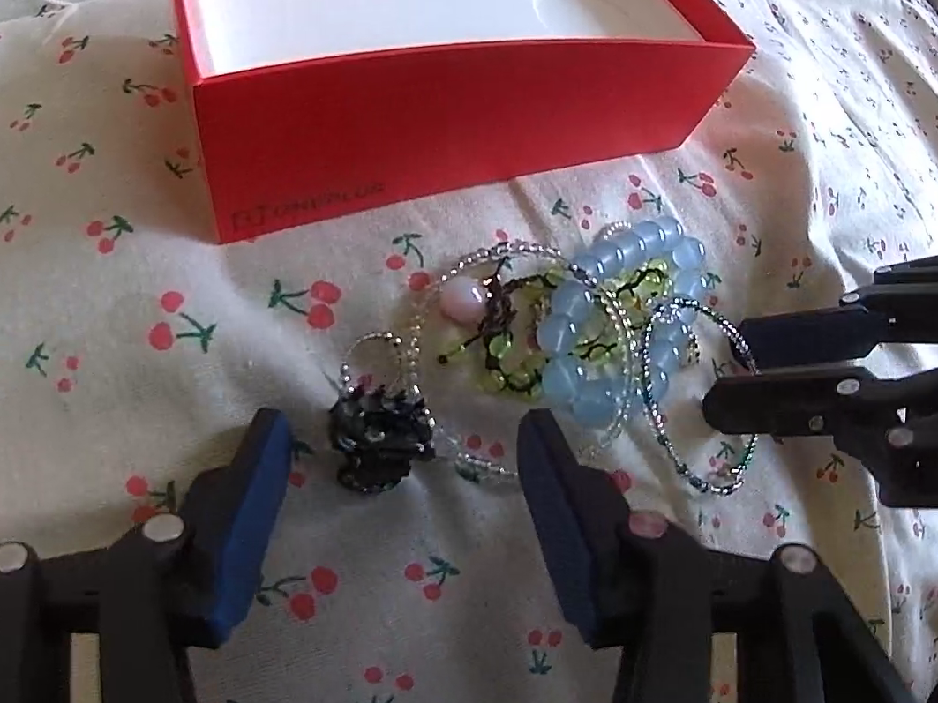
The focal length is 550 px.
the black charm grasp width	2 centimeters
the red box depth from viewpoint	12 centimeters
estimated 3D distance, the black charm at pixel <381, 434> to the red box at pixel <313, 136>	7 centimeters
